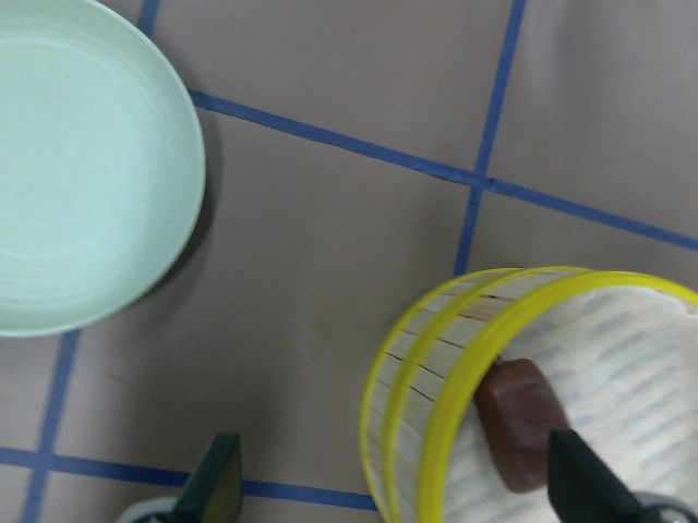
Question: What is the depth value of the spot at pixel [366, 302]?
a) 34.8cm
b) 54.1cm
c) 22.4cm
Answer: a

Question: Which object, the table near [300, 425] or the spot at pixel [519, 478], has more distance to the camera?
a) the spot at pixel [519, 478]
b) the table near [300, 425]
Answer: b

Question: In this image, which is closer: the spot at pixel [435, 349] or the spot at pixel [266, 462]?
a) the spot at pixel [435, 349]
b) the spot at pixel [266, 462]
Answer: a

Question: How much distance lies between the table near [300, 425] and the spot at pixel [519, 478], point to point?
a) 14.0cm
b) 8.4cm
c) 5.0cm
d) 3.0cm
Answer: a

